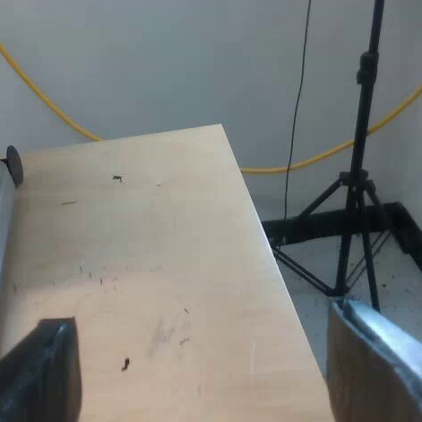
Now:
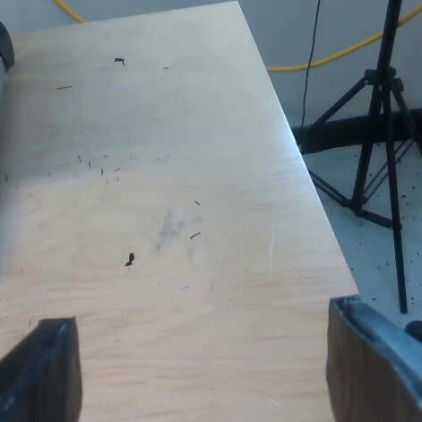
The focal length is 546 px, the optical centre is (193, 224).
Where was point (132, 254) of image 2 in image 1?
[127, 359]
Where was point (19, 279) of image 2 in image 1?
hidden
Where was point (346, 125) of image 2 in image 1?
[326, 218]
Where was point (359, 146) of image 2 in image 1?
[340, 237]
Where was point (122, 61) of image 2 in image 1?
[119, 178]
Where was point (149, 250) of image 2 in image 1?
[143, 355]
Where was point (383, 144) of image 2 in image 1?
[361, 237]
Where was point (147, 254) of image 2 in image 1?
[141, 359]
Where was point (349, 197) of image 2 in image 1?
[333, 287]
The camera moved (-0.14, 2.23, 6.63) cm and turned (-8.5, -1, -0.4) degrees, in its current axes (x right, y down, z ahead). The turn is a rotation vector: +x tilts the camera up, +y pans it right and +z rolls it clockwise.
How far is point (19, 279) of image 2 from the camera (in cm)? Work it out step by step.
Same point in image 1: hidden, so can't triangulate
Depth ≈ 43.0 cm
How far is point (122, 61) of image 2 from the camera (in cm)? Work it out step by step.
Same point in image 1: (119, 178)
Lens distortion: small
With the camera's turn undone = (119, 178) rotated by (8.5, 1, 0.4) degrees = (128, 94)
Shift in y = 94 − 61 = 33 px
Pixels from centre = 94 − 224 = -130 px
Depth = (focal length × move down − pixels from centre × move ahead) / shift = (546 × 2.23 − (-130) × 6.63) / 33 = (1217.58 − (-861.9)) / 33 = 2079.48 / 33 = 63.0 cm
